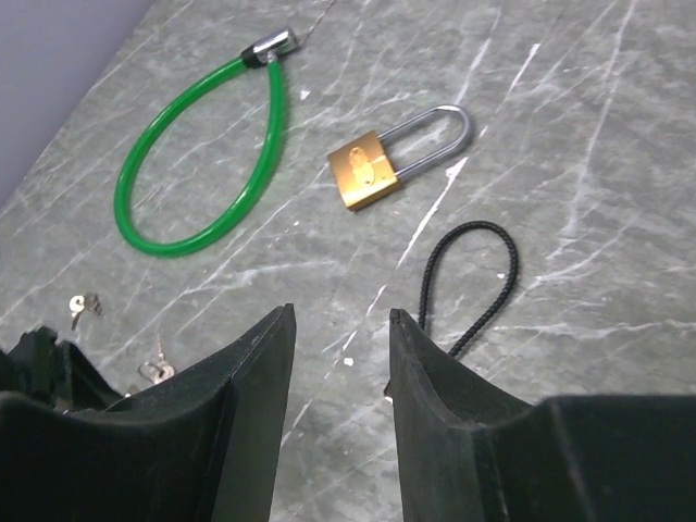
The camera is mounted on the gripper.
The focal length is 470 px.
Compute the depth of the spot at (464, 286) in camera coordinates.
It's roughly 12.7 inches from the lens.

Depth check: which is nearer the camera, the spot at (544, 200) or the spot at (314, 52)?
Closer: the spot at (544, 200)

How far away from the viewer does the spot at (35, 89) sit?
The camera is 23.3 inches from the spot at (35, 89).

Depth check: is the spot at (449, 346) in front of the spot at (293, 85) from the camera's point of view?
yes

